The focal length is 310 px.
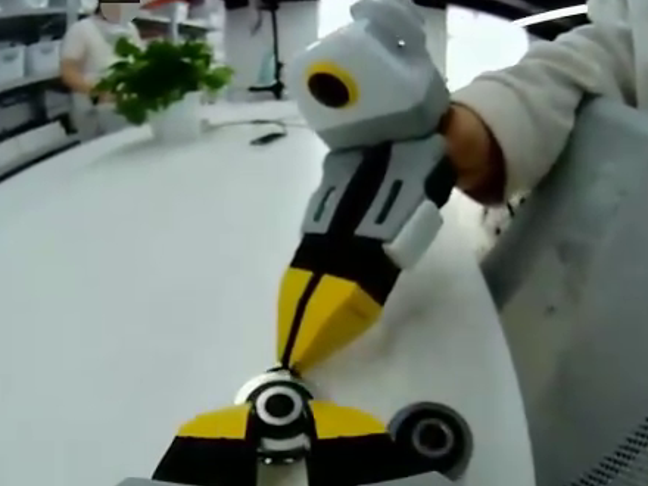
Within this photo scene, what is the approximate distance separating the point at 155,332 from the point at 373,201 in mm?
154

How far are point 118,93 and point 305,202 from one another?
2.037ft

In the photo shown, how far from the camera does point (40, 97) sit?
5.015ft

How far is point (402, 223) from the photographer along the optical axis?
0.133 meters

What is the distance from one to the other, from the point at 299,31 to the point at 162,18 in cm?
218.6

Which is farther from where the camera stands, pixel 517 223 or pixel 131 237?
pixel 131 237

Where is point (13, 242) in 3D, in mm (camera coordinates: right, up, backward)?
(-403, 9, -261)

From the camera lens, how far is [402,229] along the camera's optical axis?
0.435 feet

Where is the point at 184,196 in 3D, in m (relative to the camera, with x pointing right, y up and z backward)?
(-0.176, 0.062, -0.370)

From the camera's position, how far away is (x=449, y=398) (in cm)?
14.5

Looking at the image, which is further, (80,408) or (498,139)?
(498,139)

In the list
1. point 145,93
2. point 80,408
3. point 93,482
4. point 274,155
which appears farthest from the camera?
point 145,93

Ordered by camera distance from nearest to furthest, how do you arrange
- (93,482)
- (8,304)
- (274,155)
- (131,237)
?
(93,482) → (8,304) → (131,237) → (274,155)

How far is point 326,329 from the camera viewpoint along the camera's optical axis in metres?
0.130

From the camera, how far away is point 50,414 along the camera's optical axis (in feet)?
0.337

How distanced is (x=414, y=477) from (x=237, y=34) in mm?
4915

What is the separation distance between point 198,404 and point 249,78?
4574mm

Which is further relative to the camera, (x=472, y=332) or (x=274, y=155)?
(x=274, y=155)

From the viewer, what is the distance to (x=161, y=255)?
0.249 meters

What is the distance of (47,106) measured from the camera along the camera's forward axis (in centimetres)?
161.9

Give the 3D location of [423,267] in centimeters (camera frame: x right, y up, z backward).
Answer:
(8.4, -1.9, -25.3)

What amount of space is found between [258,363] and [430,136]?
0.496 ft

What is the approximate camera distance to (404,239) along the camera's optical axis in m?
0.132
